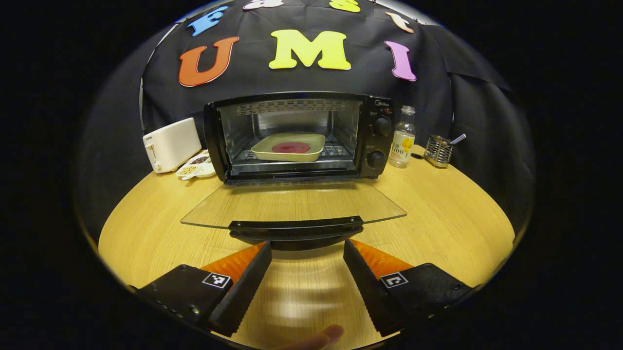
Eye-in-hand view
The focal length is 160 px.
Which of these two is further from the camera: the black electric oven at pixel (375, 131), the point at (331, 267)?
The black electric oven at pixel (375, 131).
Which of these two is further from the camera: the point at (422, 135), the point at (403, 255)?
The point at (422, 135).
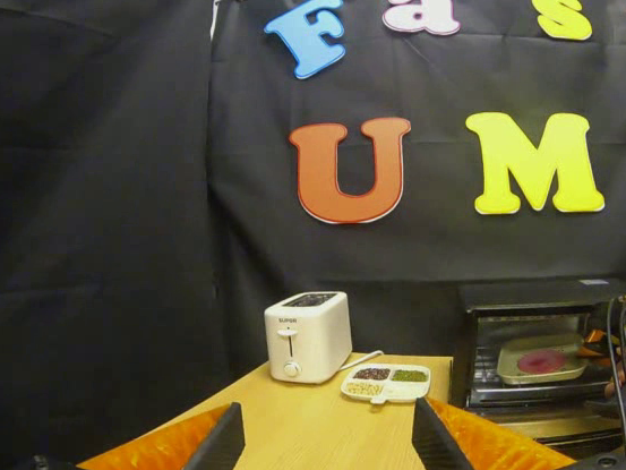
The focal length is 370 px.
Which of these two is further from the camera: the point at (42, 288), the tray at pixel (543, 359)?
The point at (42, 288).
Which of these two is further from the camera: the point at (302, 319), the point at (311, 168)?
The point at (311, 168).
